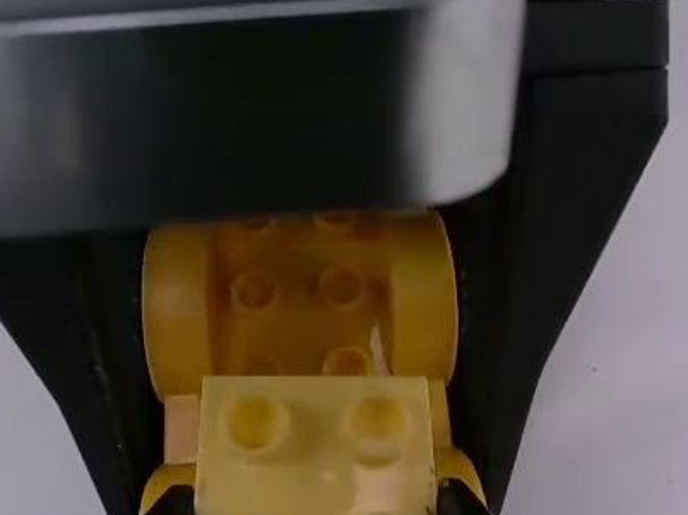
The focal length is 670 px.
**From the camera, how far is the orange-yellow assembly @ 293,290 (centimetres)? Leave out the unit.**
10.7

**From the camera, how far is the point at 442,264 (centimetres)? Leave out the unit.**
10.0

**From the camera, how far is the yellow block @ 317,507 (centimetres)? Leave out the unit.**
8.6

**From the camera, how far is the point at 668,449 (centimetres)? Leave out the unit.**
13.9

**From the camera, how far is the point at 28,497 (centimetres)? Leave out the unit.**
13.1

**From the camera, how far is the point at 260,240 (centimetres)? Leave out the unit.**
10.6

